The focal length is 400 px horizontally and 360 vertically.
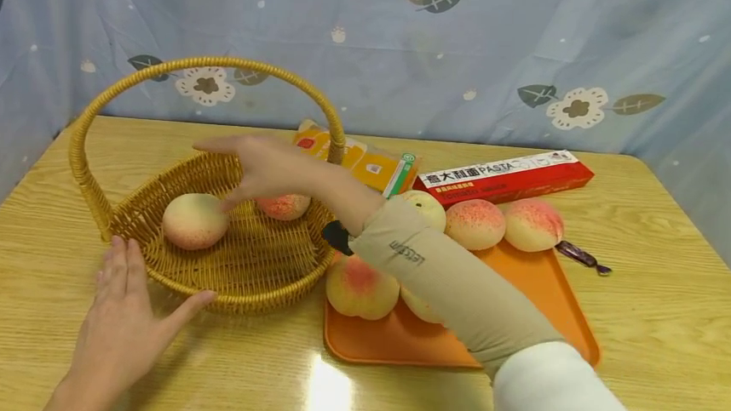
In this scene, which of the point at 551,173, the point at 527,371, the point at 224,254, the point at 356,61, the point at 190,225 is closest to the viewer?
the point at 527,371

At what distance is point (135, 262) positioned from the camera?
1.228 ft

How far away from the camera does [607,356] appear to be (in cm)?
49.6

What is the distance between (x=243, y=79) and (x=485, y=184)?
0.417m

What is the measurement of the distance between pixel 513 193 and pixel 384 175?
19.5 centimetres

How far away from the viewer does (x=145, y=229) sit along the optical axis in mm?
477

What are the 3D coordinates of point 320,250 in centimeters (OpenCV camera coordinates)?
(-5.8, 6.4, 51.5)

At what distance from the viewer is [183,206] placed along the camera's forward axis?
1.437 ft

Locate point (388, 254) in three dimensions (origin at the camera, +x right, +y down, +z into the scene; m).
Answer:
(0.017, 0.041, 0.317)

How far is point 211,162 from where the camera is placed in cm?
51.6

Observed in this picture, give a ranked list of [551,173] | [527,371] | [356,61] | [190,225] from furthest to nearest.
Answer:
[551,173] > [356,61] > [190,225] > [527,371]

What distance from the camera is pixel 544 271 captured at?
55.3 cm

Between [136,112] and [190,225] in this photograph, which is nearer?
[190,225]

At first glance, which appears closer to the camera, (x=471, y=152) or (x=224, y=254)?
(x=224, y=254)

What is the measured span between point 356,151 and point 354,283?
264mm

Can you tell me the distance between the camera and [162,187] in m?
0.475

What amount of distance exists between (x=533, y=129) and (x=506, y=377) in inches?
21.86

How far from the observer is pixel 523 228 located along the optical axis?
1.719 ft

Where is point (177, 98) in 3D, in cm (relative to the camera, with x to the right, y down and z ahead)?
(-31.4, -19.7, 61.7)

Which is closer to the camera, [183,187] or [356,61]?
[183,187]

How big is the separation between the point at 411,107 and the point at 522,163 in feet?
0.654

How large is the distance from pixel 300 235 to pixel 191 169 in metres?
0.174

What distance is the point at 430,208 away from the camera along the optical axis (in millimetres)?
512
